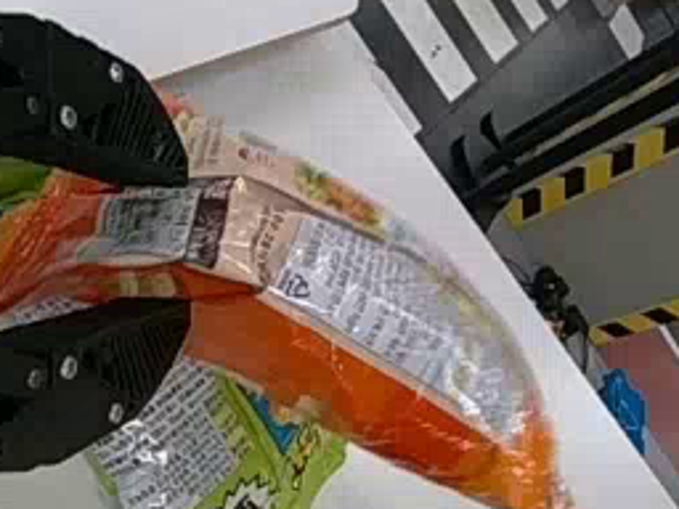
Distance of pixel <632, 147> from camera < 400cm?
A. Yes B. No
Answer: A
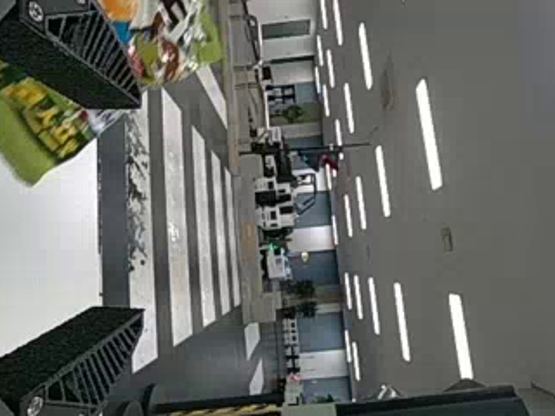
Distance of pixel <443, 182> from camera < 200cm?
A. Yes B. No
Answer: B
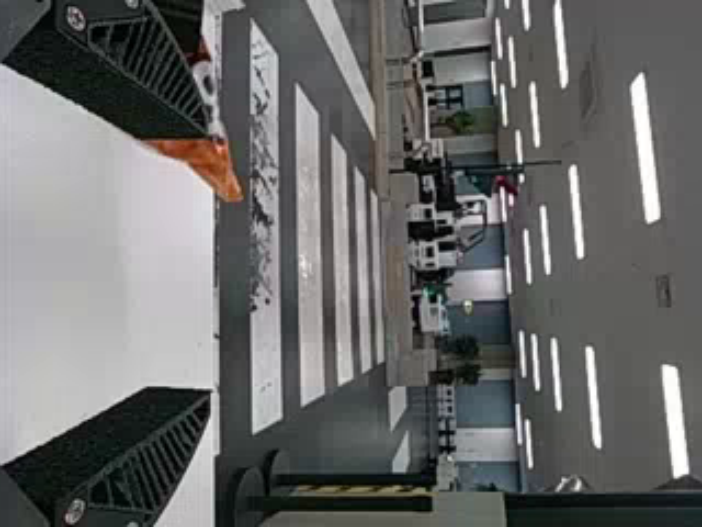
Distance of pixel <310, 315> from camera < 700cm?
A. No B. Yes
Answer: B
